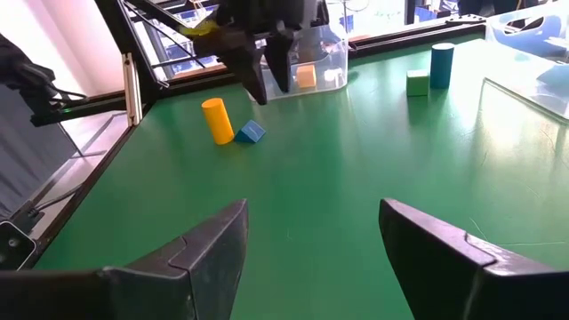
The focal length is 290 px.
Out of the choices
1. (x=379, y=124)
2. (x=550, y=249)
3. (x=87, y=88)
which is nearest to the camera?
(x=550, y=249)

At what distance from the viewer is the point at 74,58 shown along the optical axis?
3.127 metres

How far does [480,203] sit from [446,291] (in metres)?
0.237

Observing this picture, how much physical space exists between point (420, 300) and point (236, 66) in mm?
323

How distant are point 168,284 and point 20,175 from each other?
8.976 ft

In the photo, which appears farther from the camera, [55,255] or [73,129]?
[73,129]

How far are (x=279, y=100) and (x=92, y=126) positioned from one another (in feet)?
10.575

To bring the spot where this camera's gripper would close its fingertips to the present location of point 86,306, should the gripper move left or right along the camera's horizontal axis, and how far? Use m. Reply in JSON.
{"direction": "left", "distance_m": 0.037}

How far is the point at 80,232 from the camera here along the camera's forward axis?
0.327 m

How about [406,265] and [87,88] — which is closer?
[406,265]

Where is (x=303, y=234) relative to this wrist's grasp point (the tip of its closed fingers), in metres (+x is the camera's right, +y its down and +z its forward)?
(0.001, 0.049, 0.160)

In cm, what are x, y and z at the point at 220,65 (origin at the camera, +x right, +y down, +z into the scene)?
(-17.1, -23.2, 70.1)

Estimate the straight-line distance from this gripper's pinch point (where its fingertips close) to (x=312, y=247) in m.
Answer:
0.157

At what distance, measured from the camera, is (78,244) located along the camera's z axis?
0.311 meters

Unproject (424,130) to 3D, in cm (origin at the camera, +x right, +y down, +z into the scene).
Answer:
(17.1, -4.0, 37.3)

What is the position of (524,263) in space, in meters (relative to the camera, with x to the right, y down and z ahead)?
(0.049, 0.021, 0.061)

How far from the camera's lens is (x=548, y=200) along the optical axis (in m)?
0.252

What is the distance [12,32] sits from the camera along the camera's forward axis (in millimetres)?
2429

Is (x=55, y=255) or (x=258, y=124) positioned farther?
(x=258, y=124)

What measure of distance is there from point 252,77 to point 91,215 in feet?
0.845

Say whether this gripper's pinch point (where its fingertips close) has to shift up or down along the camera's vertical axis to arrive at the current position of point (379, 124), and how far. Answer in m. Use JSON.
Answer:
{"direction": "up", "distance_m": 0.069}

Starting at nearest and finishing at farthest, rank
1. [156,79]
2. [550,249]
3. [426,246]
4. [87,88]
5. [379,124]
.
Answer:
1. [426,246]
2. [550,249]
3. [379,124]
4. [156,79]
5. [87,88]

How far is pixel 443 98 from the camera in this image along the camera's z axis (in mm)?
433

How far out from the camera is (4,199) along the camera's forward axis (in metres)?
1.902

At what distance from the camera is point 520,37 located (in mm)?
437

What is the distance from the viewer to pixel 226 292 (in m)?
0.082

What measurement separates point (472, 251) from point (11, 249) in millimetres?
384
